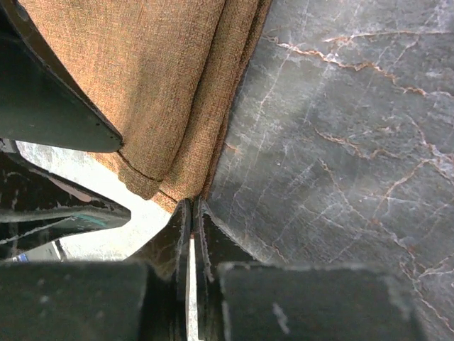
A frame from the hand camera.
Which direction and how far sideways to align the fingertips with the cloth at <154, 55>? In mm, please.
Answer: 18 millimeters to the left.
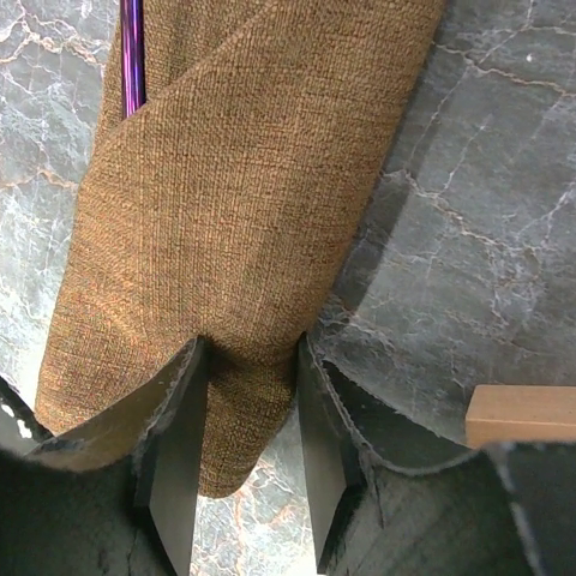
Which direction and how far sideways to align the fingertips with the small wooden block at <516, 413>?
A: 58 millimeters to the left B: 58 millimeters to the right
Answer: B: 58 millimeters to the right
